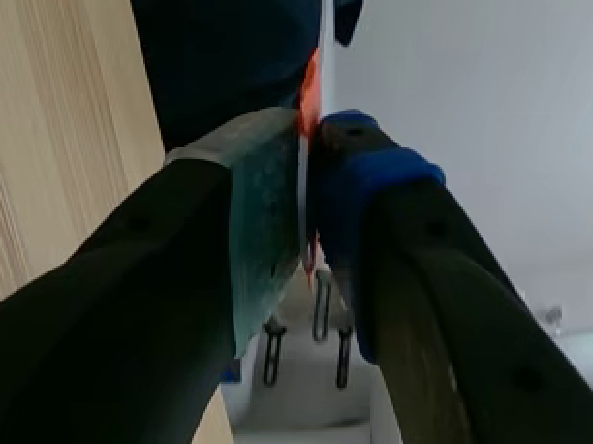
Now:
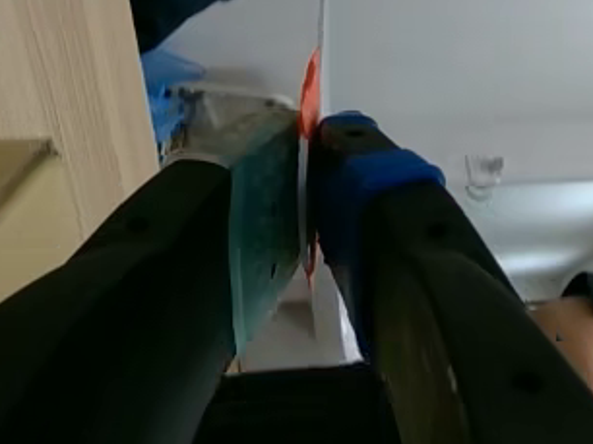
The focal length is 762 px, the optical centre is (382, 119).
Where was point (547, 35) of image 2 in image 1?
[588, 178]
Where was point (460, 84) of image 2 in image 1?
[507, 235]
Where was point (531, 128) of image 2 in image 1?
[586, 273]
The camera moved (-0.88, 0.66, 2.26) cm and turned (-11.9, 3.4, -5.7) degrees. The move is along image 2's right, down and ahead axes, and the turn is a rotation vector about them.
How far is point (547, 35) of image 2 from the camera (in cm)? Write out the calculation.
In image 1: (588, 178)
Lens distortion: small
With the camera's turn undone = (588, 178) rotated by (11.9, -3.4, 5.7) degrees = (542, 37)
Parallax in x = 542 - 547 = -5 px, too small to triangulate
Estimated depth ≈ 197.4 cm
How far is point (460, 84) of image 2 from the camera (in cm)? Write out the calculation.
In image 1: (507, 235)
Lens distortion: small
With the camera's turn undone = (507, 235) rotated by (11.9, -3.4, 5.7) degrees = (456, 85)
Parallax in x = 456 - 460 = -4 px, too small to triangulate
Estimated depth ≈ 228.2 cm
